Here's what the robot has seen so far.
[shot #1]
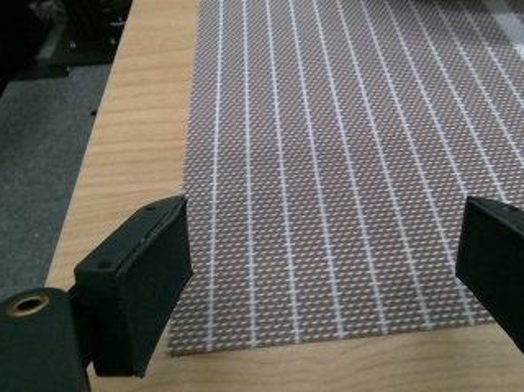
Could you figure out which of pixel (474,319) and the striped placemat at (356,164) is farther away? striped placemat at (356,164)
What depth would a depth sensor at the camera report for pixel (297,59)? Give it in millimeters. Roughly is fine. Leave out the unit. 168
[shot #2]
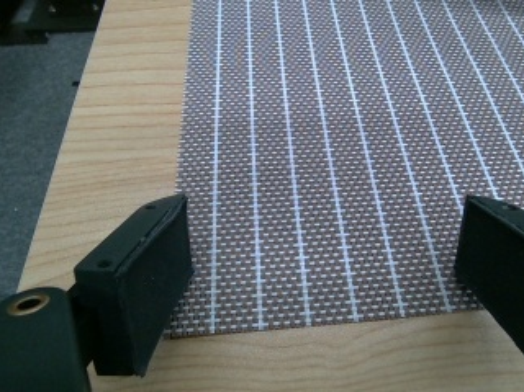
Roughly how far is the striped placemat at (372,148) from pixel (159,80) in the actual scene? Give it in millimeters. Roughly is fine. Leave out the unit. 86
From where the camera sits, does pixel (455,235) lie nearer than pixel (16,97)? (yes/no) Yes.
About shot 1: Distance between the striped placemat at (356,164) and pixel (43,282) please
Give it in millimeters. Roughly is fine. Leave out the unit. 910
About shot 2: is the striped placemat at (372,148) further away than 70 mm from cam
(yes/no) Yes.
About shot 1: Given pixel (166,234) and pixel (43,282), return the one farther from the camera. pixel (43,282)
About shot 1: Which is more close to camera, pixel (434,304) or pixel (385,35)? pixel (434,304)
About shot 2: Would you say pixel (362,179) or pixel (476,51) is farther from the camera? pixel (476,51)
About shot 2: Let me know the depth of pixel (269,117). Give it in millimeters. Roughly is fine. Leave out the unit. 130
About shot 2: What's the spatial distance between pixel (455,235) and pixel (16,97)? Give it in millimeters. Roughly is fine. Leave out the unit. 1259
